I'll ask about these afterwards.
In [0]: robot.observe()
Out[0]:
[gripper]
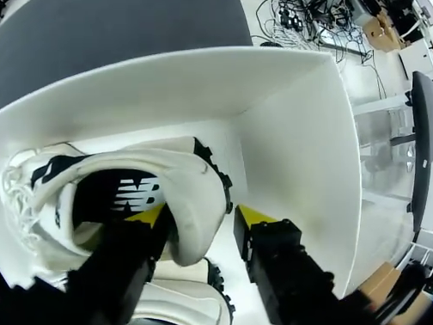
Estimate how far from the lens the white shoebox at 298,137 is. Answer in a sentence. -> It's roughly 9.2 cm from the lens.
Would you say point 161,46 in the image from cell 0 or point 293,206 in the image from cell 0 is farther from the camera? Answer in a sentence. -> The farther one is point 161,46 in the image from cell 0.
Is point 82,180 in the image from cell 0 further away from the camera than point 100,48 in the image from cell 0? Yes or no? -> no
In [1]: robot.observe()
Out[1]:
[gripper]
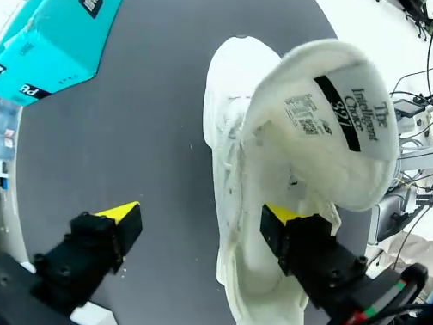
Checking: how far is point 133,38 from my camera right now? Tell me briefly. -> Roughly 22.0 cm from the viewpoint.
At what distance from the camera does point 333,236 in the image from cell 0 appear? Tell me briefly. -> Maybe 7.2 cm.
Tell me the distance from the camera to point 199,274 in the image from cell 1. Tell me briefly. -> Looks like 19.3 cm.
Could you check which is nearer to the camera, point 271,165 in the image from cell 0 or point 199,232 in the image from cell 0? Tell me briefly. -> Point 199,232 in the image from cell 0, it seems.
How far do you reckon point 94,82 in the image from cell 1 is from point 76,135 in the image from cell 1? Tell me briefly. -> Best guess: 9.0 cm.
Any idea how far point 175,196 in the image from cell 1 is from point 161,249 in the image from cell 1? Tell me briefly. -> Just about 7.2 cm.
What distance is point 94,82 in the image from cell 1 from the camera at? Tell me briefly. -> Somewhere near 21.9 cm.
